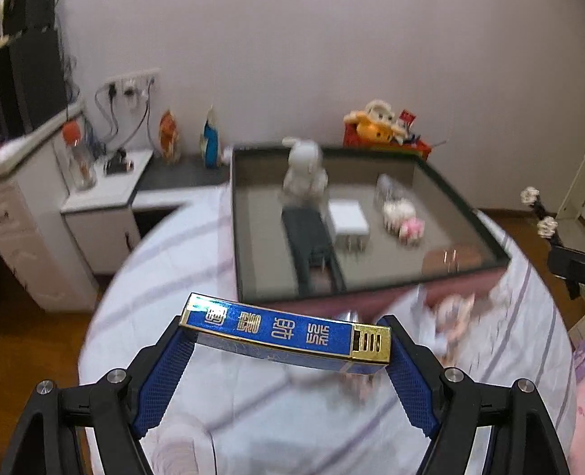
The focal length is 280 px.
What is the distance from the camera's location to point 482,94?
42.46 inches

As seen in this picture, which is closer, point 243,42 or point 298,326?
point 298,326

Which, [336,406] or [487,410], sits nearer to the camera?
[487,410]

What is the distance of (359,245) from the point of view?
0.962 feet

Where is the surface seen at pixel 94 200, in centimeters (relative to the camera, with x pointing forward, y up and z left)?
(77.5, 13.5, 68.1)

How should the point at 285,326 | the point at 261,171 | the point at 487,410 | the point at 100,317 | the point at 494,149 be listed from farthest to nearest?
the point at 494,149
the point at 261,171
the point at 100,317
the point at 285,326
the point at 487,410

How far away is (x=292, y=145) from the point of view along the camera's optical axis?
0.354 meters

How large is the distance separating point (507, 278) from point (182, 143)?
1179mm

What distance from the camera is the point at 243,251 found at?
280 millimetres

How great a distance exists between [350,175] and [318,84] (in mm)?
816

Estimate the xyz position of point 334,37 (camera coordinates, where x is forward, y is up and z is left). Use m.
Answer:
(0.873, 0.788, -0.173)

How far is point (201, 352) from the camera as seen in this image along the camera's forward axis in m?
0.197

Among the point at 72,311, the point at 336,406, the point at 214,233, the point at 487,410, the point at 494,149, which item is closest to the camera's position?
the point at 487,410

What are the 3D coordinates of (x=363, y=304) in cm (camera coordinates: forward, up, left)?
(20.1, -5.0, -5.4)

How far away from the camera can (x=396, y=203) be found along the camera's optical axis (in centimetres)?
32.2

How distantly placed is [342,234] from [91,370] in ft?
0.900

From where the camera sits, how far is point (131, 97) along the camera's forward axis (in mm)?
861

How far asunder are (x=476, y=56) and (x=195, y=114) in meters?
1.384

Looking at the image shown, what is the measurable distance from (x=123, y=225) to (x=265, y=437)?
91.6 cm

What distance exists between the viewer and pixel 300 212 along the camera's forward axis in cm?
31.6

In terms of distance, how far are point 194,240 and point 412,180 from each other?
33.4 cm

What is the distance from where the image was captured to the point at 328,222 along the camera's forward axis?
0.313 meters

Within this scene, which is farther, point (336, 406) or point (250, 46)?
point (250, 46)
